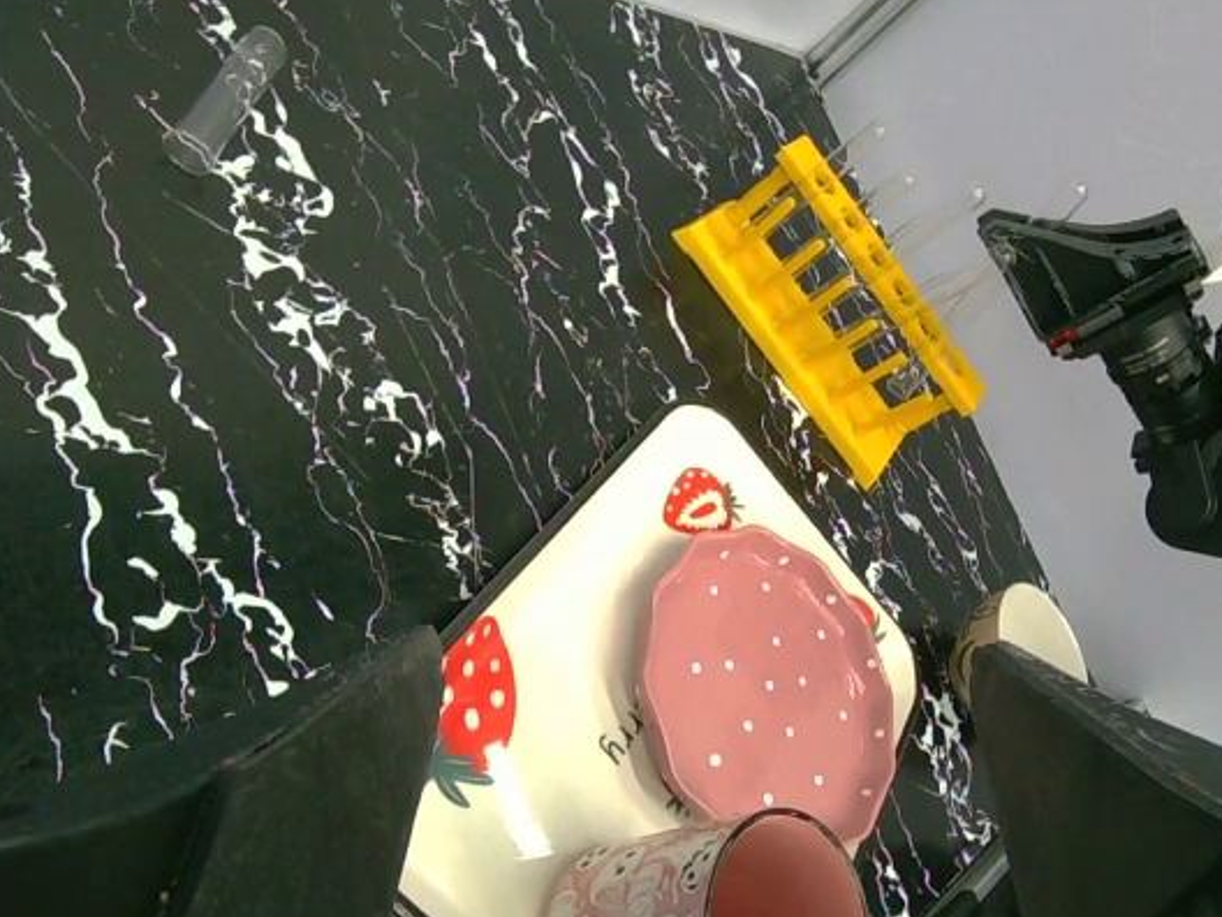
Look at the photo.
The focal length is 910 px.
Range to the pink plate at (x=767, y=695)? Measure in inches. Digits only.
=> 20.7
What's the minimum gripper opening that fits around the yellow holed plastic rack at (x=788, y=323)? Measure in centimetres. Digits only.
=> 11.2
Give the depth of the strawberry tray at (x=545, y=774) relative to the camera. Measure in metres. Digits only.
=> 0.423
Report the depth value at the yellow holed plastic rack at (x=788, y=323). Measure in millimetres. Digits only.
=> 657
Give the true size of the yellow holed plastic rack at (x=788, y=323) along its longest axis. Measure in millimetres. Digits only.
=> 214
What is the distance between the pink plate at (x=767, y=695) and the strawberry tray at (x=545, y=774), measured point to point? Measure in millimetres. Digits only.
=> 151
